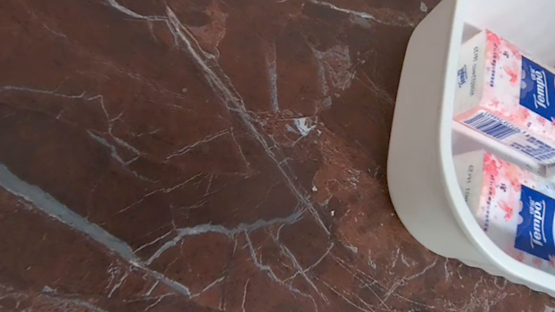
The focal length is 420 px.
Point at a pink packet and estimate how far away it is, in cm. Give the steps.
Location: (515, 97)
Edges: (497, 141), (538, 63)
Size in the image = sqrt((538 - 497)**2 + (141 - 63)**2) = 88 px
Actual size ~ 5.1 cm
Distance = focal length * actual size / size in the image = 420 * 5.1 / 88 = 24.3 cm
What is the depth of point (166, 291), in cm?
18.7
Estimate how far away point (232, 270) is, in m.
0.199
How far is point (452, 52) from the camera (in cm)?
18.7
